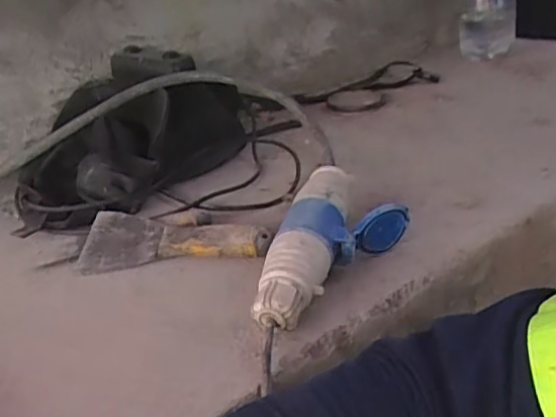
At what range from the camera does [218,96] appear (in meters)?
0.74

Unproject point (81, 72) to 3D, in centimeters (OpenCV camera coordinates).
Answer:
(-24.9, -17.2, 74.2)

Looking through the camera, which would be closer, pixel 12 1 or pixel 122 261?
pixel 122 261

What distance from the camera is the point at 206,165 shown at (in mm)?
763

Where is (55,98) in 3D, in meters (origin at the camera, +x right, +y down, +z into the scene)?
(-0.276, -0.136, 0.726)

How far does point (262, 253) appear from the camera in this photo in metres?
0.51

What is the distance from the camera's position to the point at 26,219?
2.057ft

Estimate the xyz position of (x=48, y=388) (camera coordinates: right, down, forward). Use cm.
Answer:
(-15.9, 12.4, 40.4)

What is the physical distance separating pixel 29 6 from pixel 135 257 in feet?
1.11

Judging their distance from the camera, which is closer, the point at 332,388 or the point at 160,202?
the point at 332,388

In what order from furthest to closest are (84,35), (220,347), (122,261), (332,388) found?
(84,35) → (122,261) → (220,347) → (332,388)

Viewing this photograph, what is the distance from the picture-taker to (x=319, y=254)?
0.45m

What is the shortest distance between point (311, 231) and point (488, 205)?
19.5cm

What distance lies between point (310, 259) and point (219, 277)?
0.317ft

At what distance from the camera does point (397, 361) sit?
27.2 centimetres

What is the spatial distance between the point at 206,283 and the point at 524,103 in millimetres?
547

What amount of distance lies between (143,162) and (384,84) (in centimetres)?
47.5

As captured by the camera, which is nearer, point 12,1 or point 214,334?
point 214,334

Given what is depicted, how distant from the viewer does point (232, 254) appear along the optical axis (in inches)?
20.32

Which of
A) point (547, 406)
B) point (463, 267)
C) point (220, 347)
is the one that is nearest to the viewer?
point (547, 406)

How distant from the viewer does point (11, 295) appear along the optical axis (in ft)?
1.70

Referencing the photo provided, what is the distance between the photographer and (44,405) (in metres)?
0.39

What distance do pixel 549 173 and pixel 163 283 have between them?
1.301ft
